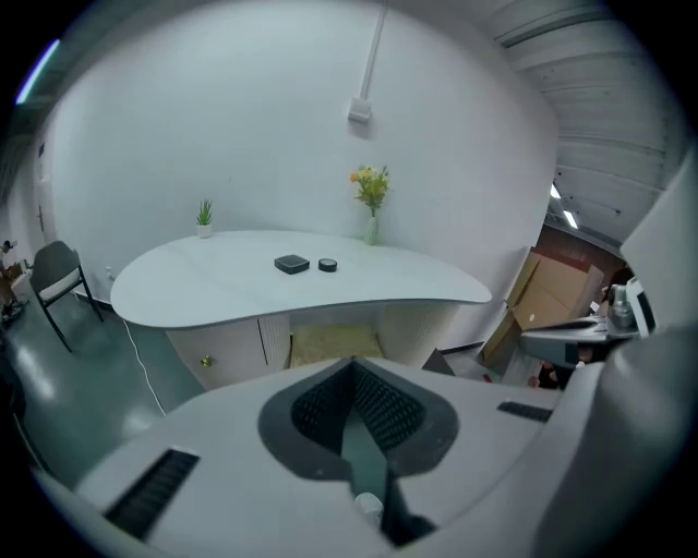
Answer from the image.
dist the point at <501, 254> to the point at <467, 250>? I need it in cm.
Straight line: 43.1 cm.

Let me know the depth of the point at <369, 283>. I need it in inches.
Estimated at 16.6 in.

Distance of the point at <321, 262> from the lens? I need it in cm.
The depth is 45.5 cm.

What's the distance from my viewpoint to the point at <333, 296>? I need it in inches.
It's 13.4 in away.

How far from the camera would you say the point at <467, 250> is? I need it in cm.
I'd say 120.3 cm.

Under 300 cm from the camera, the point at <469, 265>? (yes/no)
Yes.

